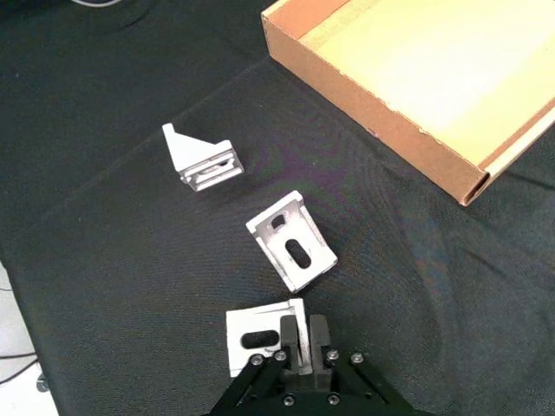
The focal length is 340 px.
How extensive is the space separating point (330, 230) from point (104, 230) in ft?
0.54

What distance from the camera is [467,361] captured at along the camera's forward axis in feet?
0.61

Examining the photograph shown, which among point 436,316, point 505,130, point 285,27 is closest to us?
point 436,316

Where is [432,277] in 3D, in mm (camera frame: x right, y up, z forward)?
(94, -42, 205)

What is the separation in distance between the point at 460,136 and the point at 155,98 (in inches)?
9.63

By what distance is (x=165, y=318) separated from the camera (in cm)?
21.9

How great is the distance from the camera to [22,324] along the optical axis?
23.1cm

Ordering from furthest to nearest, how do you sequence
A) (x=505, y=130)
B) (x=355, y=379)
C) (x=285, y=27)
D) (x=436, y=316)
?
(x=285, y=27), (x=505, y=130), (x=436, y=316), (x=355, y=379)

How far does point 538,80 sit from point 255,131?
21.3 centimetres

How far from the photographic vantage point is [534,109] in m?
0.24

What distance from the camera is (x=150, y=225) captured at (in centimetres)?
24.6

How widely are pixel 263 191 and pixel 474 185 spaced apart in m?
0.13

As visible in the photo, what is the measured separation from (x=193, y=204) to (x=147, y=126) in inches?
3.43

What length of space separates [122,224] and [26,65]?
0.728 ft

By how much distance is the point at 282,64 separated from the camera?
28.9 cm

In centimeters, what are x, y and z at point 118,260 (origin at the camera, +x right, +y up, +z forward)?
(-11.1, -3.6, 23.9)

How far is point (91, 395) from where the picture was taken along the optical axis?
0.681 feet

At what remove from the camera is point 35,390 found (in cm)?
21.4

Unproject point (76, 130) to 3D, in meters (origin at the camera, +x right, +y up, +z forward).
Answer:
(-0.173, 0.068, 0.292)

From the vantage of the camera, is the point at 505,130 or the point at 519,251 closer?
the point at 519,251

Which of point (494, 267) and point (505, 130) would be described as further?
point (505, 130)

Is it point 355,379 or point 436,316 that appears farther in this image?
point 436,316

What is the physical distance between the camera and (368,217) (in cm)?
22.5
